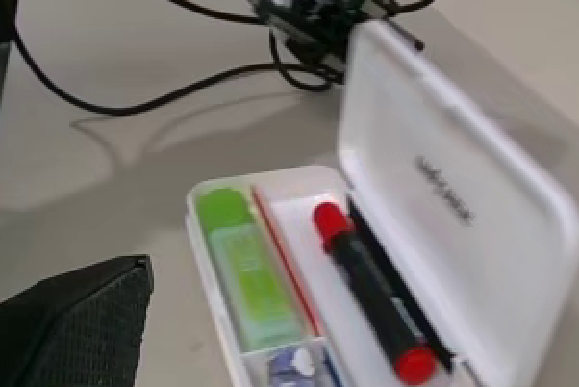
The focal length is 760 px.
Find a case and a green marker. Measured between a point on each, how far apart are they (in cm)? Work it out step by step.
Case: at (474, 226), depth ≈ 30.4 cm
Green marker: at (266, 316), depth ≈ 32.9 cm
Offset across the image ≈ 9.5 cm
Depth offset = 32.9 - 30.4 = 2.5 cm
Distance = √(offset across the image² + depth offset²) = √(9.5² + 2.5²) = 9.8 cm
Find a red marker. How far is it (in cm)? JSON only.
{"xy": [385, 309], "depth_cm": 32.4}
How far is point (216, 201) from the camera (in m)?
0.38
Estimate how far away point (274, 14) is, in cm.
45.1
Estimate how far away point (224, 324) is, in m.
0.32
